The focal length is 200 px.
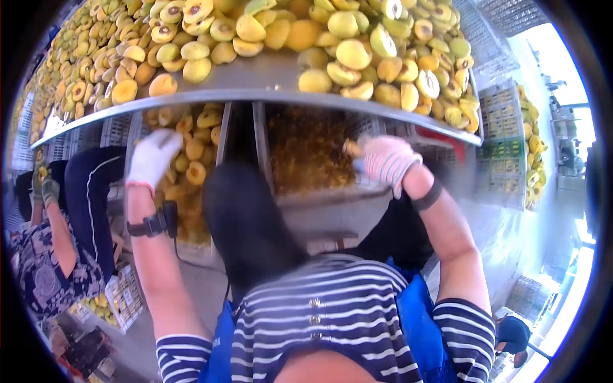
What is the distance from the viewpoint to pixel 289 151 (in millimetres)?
740

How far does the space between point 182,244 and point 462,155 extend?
3.816ft

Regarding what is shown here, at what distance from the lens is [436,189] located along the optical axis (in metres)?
0.273

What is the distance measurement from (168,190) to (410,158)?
1.960 ft

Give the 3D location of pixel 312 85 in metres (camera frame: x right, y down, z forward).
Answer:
(0.023, -0.198, 0.334)

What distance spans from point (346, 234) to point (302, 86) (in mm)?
643

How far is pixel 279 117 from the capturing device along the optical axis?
738mm

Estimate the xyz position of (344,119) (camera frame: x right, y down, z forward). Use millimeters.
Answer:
(181, -289, 755)

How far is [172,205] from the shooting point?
1.028 feet

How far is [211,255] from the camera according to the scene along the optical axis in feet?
1.715

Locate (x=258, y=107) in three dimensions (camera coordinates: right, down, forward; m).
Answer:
(-0.113, -0.223, 0.488)

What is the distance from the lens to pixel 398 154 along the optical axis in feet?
0.983

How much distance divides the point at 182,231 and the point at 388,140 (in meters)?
0.643

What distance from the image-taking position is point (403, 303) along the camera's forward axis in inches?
7.41

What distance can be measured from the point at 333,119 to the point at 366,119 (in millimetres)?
192

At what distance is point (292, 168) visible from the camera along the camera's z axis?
741mm

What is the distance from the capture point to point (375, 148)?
0.317m
